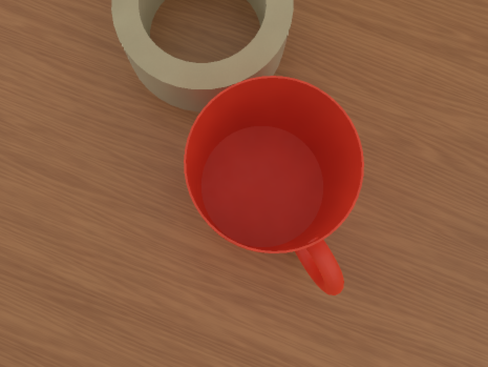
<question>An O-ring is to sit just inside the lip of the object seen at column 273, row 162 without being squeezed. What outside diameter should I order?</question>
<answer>9 centimetres.</answer>
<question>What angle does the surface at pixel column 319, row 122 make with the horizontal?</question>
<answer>88°.</answer>
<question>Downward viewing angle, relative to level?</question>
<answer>82°.</answer>
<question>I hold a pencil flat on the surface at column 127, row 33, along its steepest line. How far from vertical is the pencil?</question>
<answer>90°.</answer>
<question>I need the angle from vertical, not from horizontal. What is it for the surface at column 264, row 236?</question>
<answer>90°.</answer>
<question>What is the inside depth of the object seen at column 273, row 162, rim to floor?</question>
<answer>8 centimetres.</answer>
